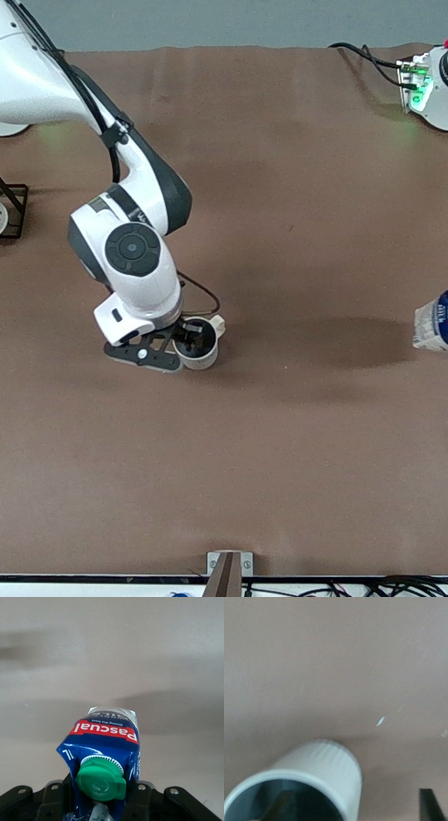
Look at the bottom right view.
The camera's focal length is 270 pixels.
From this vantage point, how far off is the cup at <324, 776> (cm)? Approximately 17.1 centimeters.
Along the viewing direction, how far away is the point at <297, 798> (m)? The depth is 0.226 meters.
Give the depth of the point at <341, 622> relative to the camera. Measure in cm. 24.5 centimeters from the camera.
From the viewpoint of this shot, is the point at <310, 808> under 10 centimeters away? No.
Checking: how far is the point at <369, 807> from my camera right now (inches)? Maybe 10.2 inches.
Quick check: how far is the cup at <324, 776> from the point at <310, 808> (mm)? Estimated: 67 millimeters.
